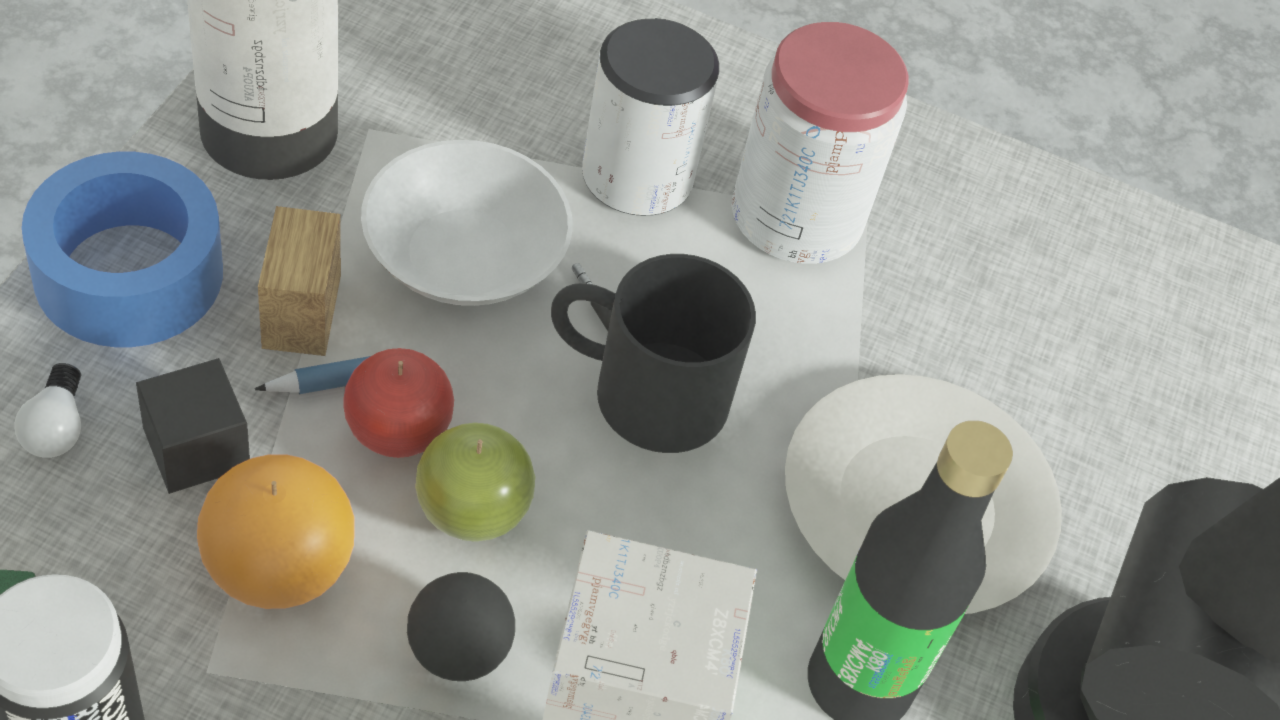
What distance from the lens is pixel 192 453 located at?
97.5 cm

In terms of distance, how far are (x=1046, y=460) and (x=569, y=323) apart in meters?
0.294

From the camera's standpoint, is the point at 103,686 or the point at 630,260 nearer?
the point at 103,686

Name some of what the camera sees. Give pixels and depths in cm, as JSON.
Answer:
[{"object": "bulb", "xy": [51, 415], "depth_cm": 97.7}, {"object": "block", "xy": [300, 281], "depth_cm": 102.0}]

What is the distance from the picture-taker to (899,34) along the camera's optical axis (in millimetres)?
2519

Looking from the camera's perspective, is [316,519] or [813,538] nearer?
[316,519]

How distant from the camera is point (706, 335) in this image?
1.080 metres

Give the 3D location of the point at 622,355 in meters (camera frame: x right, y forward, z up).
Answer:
(-0.010, 1.008, 0.003)

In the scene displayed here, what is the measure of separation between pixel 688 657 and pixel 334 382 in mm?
383

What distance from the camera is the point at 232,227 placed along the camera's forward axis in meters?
1.113

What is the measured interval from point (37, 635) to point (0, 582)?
138 millimetres

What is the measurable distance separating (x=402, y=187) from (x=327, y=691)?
33.5 cm

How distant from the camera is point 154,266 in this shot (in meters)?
1.028

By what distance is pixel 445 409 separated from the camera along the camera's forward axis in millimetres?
1005

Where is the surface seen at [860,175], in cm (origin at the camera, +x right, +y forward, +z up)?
(13.4, 108.9, 11.2)

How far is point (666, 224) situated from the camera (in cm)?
116.1

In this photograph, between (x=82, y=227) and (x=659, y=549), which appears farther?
(x=82, y=227)

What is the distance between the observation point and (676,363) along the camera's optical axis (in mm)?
987
